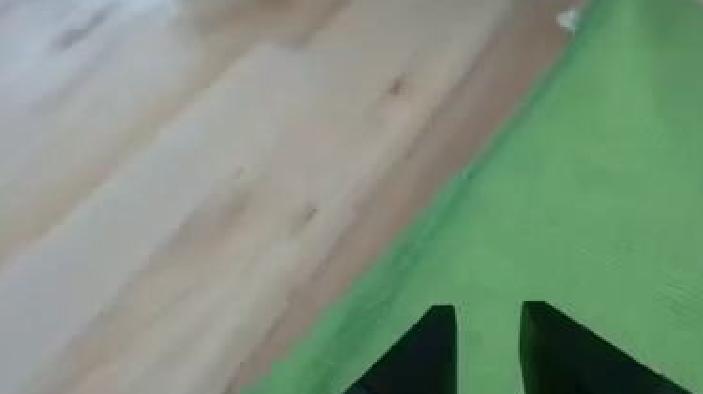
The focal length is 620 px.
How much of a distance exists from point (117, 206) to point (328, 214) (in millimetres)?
79

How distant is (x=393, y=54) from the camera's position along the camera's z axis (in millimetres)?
280

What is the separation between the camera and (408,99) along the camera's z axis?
260mm

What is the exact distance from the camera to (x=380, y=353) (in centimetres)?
19.0

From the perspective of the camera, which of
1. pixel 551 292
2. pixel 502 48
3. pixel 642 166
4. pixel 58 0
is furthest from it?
pixel 58 0

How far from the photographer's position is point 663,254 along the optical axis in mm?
199

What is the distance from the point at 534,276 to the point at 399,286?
0.045 m

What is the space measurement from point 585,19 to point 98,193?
224mm

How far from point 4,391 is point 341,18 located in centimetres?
20.3

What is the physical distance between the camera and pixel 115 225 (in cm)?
23.4

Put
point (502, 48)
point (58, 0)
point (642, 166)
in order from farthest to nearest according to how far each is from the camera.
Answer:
point (58, 0) > point (502, 48) > point (642, 166)

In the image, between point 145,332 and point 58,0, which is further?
point 58,0

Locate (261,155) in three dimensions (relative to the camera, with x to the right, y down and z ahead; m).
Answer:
(-0.034, -0.016, 0.249)

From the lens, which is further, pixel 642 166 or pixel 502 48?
pixel 502 48

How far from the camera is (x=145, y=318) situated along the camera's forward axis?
8.20 inches

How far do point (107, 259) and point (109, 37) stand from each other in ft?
0.427

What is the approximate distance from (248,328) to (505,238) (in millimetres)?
91

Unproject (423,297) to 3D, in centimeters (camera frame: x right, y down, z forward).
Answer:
(2.4, 3.3, 20.0)

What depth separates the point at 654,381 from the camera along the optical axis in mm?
69

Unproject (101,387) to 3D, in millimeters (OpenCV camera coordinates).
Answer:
(-75, 58, 195)

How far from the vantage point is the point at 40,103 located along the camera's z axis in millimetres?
282

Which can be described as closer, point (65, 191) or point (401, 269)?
point (401, 269)

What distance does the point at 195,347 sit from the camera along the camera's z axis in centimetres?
19.9
